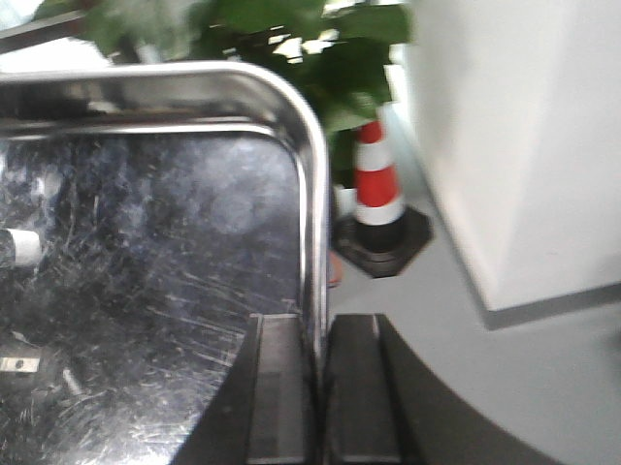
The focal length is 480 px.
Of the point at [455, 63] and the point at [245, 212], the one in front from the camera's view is the point at [245, 212].
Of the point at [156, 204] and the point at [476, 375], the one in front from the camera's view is the point at [156, 204].
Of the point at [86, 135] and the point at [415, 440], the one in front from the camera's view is the point at [415, 440].
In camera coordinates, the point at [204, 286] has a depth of 19.5 cm.
